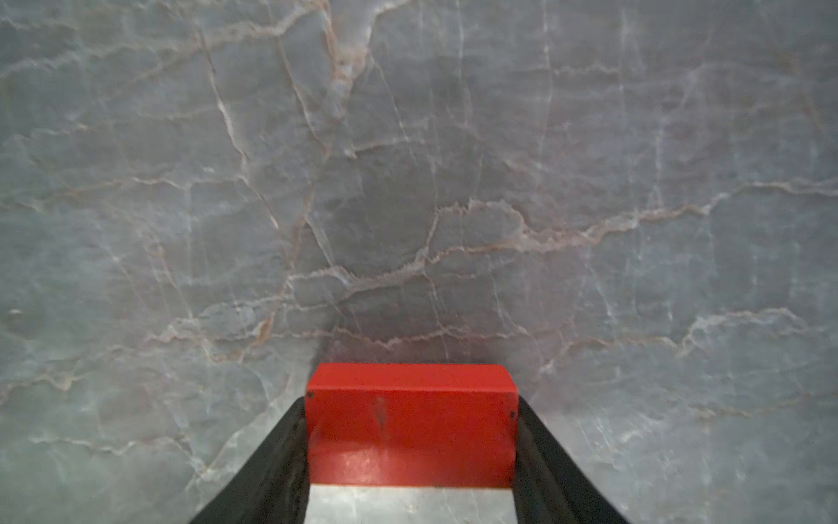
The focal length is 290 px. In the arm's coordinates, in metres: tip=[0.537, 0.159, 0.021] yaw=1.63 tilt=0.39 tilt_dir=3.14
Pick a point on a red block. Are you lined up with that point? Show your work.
Red block: pixel (406, 424)
Going straight down, the gripper lands at: (414, 420)
Offset right in the picture ≈ -0.003 m
Offset up in the picture ≈ 0.007 m
Picture right, in the arm's axes = (cos(yaw), sin(yaw)) = (cos(1.63), sin(1.63)) = (-0.059, 0.998)
Picture up, in the arm's axes = (-sin(yaw), cos(yaw)) = (-0.998, -0.059)
Move = offset right × picture right + offset up × picture up = -0.003 × (-0.059, 0.998) + 0.007 × (-0.998, -0.059) = (-0.007, -0.003) m
New position = tip + move = (0.537, 0.159) + (-0.007, -0.003) = (0.530, 0.156) m
Distance to move = √((-0.007)² + (-0.003)²) = 0.008 m
Lined up (within 0.02 m)? 0.008 < 0.02, so yes
